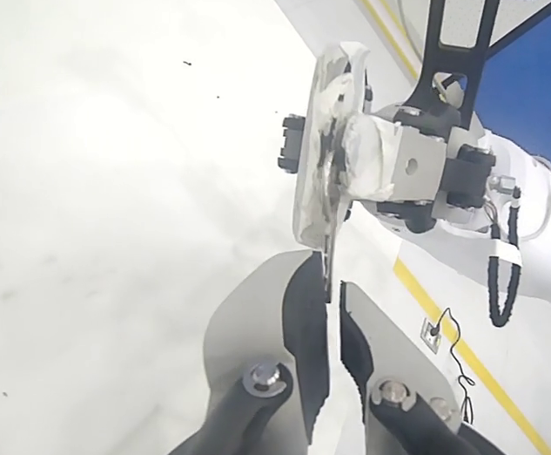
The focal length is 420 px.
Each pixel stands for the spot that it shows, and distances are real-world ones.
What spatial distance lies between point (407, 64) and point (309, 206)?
321.7cm

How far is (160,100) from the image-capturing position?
37.7cm

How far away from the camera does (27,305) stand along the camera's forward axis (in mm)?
244

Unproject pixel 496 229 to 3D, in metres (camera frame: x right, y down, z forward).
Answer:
(0.133, 0.000, 0.238)

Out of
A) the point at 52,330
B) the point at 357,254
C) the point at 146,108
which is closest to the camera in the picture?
the point at 52,330

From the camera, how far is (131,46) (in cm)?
38.2

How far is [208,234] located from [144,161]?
0.231ft

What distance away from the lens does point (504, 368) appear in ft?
6.44

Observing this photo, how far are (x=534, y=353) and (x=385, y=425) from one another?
2.83 meters

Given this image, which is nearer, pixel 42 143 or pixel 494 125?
pixel 42 143

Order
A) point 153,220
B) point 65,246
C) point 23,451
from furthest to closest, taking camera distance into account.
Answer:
point 153,220, point 65,246, point 23,451

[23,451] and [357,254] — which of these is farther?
[357,254]

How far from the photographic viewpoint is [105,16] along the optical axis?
37.6 centimetres

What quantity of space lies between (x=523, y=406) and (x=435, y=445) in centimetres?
242.6

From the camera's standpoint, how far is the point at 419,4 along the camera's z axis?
2752mm

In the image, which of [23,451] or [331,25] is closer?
[23,451]

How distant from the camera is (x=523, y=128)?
2712 millimetres

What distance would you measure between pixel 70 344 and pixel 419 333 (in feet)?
5.20

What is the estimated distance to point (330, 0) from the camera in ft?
8.59

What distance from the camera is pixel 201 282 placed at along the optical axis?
1.065ft

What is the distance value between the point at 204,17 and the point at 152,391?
0.38 metres

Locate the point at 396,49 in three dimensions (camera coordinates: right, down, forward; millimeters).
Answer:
(836, -1230, 2959)

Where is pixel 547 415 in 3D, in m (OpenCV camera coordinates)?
(1.590, 1.087, 2.088)
